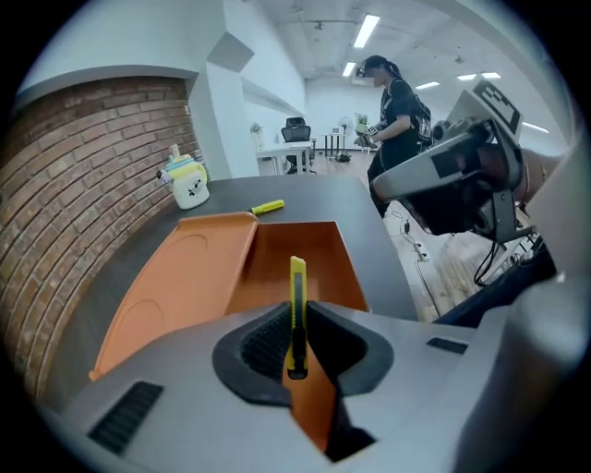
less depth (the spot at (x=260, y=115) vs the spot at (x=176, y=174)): the spot at (x=176, y=174)
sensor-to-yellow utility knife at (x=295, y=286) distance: 11.1 cm
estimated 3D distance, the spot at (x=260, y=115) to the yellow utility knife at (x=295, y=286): 230.9 cm
